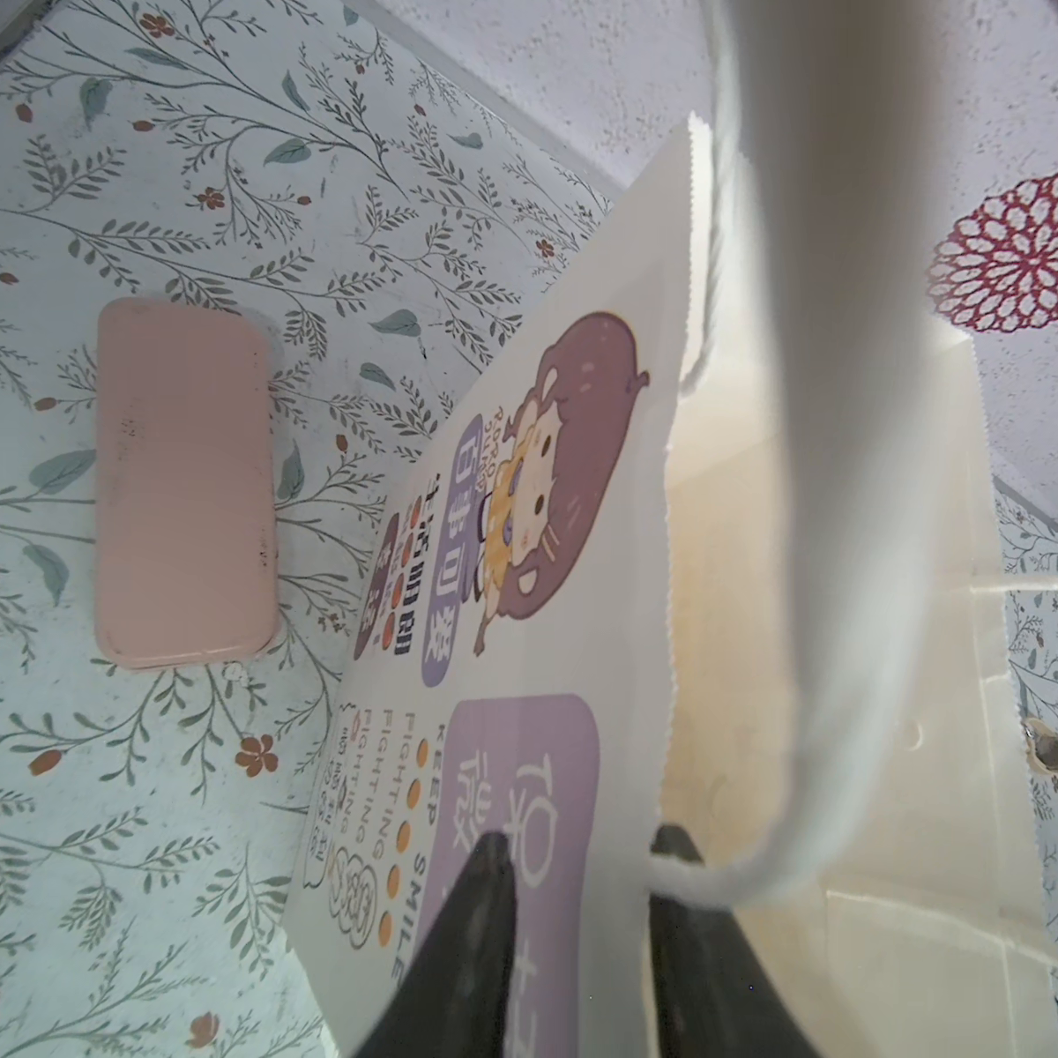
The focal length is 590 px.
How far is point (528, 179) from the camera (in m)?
0.470
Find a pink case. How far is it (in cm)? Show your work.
Position in the image: (183, 361)
Endpoints: (187, 306), (187, 664)
Size in the image = 664 - 306 = 358 px
Real size ≈ 16.3 cm
Distance from the camera = focal length × real size / size in the image = 590 × 16.3 / 358 = 26.9 cm
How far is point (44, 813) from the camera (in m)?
0.248
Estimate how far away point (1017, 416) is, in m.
0.700
